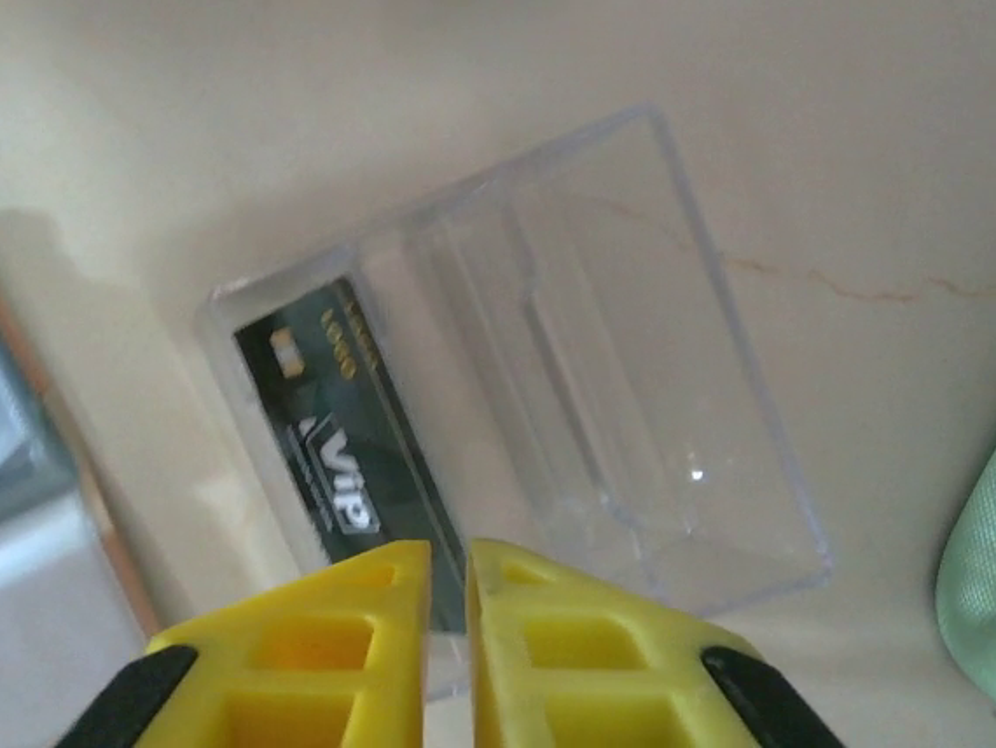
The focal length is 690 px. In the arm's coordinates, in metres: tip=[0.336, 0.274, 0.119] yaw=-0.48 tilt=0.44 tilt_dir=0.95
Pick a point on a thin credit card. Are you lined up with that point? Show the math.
Thin credit card: pixel (348, 443)
Going straight down, the gripper lands at: (431, 473)
Gap right in the picture ≈ -0.018 m
Gap up in the picture ≈ 0.005 m
Picture right, in the arm's axes = (cos(yaw), sin(yaw)) = (cos(-0.48), sin(-0.48)) = (0.887, -0.462)
Picture up, in the arm's axes = (-sin(yaw), cos(yaw)) = (0.462, 0.887)
Move = gap right · picture right + gap up · picture up = -0.018 · (0.887, -0.462) + 0.005 · (0.462, 0.887) = (-0.014, 0.013) m
New position = tip + move = (0.336, 0.274) + (-0.014, 0.013) = (0.322, 0.287) m
Length of the move = √((-0.014)² + 0.013²) = 0.019 m
Lined up (within 0.02 m)? 0.019 < 0.02, so yes
